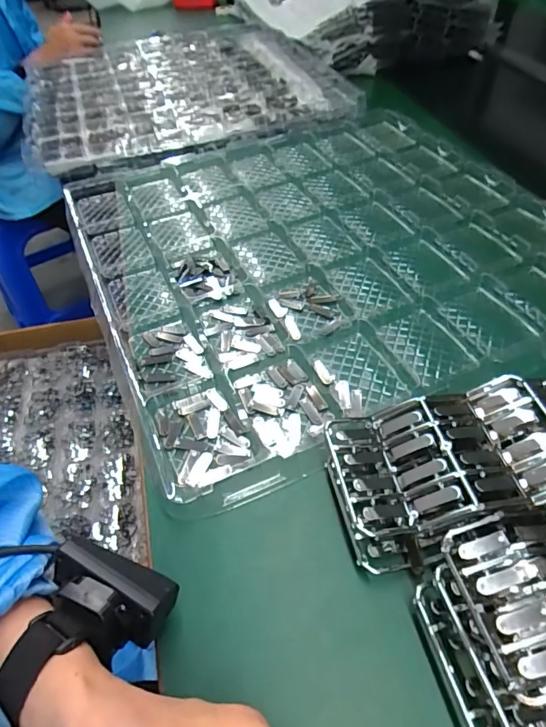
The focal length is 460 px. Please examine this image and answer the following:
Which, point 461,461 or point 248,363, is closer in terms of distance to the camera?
point 461,461

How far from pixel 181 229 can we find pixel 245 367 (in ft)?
0.784

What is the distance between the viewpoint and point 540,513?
0.285 m

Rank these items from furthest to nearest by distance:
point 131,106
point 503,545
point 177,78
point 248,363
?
point 177,78, point 131,106, point 248,363, point 503,545

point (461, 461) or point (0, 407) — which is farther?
point (0, 407)

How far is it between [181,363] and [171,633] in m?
0.217

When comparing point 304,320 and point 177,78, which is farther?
point 177,78

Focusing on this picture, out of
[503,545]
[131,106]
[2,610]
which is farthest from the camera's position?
[131,106]

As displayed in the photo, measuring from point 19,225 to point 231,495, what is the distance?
1.067m

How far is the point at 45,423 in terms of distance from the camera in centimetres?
86.8

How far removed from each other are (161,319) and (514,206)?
43.7cm

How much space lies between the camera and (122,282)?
50.5 centimetres

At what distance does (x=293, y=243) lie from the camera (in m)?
0.535

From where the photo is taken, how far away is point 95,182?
62.0 centimetres

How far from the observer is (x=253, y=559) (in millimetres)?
305

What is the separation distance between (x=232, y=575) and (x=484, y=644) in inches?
5.87

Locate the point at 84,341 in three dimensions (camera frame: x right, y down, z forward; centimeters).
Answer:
(-39.8, -4.7, 97.8)

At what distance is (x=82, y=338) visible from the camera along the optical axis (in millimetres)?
975

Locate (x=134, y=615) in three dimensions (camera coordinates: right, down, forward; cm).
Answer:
(-7.4, 13.5, 24.8)

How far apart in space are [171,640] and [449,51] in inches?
42.42

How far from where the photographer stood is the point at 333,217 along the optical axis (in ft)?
1.860

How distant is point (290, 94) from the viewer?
30.23 inches

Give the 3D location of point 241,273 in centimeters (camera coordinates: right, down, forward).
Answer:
(-3.4, -9.7, 49.8)
